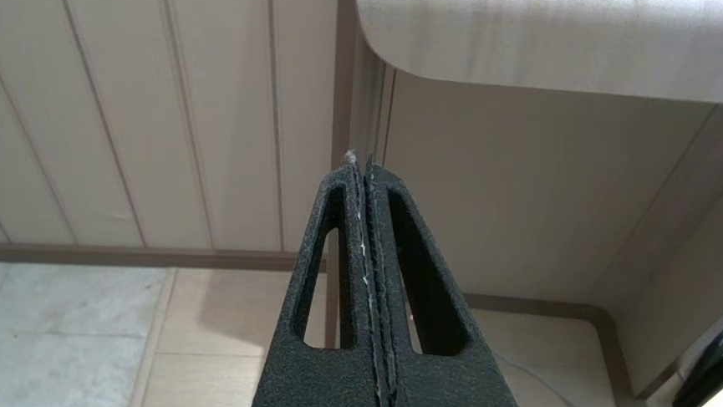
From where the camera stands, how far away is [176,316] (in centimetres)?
87.7

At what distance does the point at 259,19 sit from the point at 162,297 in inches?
20.02

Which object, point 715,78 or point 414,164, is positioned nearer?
point 715,78

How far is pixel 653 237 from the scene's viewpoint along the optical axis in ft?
2.691

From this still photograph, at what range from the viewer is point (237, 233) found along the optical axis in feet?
2.928

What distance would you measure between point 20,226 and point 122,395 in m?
0.339

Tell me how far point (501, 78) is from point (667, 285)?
2.313 ft

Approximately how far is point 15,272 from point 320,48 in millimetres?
686

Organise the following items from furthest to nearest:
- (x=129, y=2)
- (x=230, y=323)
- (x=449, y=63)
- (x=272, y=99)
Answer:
1. (x=230, y=323)
2. (x=272, y=99)
3. (x=129, y=2)
4. (x=449, y=63)

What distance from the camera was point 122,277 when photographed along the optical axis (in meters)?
0.918

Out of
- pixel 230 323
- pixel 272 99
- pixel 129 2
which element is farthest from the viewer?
pixel 230 323

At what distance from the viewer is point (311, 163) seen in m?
0.785

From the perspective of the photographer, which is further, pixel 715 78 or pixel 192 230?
pixel 192 230

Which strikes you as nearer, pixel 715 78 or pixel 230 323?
pixel 715 78

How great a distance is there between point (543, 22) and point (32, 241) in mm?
938

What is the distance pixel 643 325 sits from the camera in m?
0.869

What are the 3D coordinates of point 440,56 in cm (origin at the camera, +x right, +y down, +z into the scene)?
(3.2, -6.2, 23.7)

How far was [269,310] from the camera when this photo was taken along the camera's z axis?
0.910 metres

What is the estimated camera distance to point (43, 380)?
0.790m

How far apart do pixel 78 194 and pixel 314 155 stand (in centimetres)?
38.0

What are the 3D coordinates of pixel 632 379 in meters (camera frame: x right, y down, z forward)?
(0.403, 0.264, 0.873)

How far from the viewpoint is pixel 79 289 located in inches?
35.28

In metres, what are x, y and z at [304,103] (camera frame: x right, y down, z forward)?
(-0.078, -0.131, 0.709)
